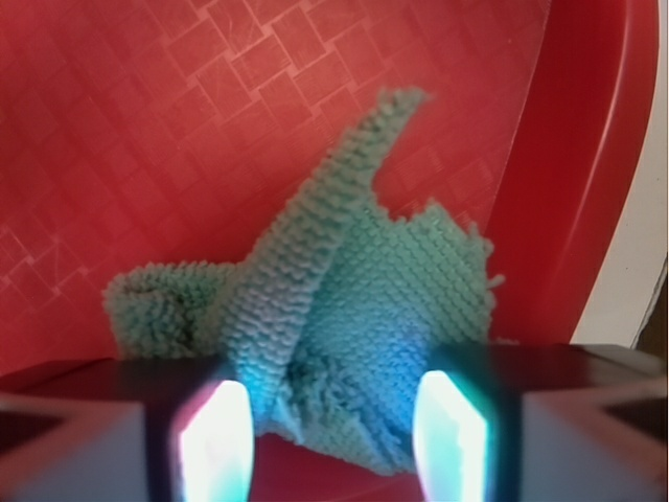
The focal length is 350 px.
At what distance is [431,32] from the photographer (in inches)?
2.74

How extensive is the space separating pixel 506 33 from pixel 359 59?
0.03 meters

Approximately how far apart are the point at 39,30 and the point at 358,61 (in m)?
0.07

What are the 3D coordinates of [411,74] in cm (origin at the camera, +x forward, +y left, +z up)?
(7.2, -2.0, 3.8)

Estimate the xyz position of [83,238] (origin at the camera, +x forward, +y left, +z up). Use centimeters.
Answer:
(7.3, 5.2, 0.4)

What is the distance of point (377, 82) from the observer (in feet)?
0.23

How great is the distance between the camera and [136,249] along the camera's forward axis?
0.248ft

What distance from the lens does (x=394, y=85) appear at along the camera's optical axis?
0.07m

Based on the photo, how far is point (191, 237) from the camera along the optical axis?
7.6cm

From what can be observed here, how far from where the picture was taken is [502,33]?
2.78 inches

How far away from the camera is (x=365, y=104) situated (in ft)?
0.24

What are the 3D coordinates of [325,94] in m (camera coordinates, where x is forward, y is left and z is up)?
(0.071, -0.002, 0.034)

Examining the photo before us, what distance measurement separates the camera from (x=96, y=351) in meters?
0.08

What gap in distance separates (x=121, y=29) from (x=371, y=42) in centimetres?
5.0

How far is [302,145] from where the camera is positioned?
0.07 metres
